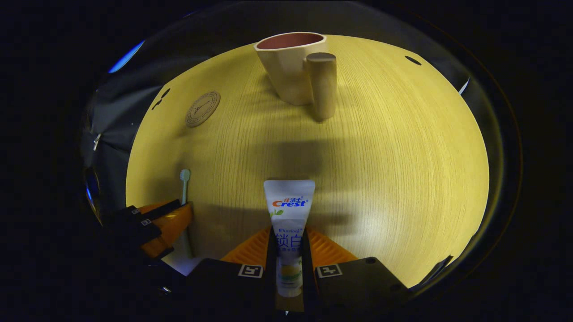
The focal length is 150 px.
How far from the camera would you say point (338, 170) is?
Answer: around 14.6 centimetres
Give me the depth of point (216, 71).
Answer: around 27.2 centimetres
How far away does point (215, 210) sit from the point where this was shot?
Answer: around 16.7 centimetres
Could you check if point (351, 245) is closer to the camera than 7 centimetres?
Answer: no
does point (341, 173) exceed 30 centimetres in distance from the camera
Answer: no
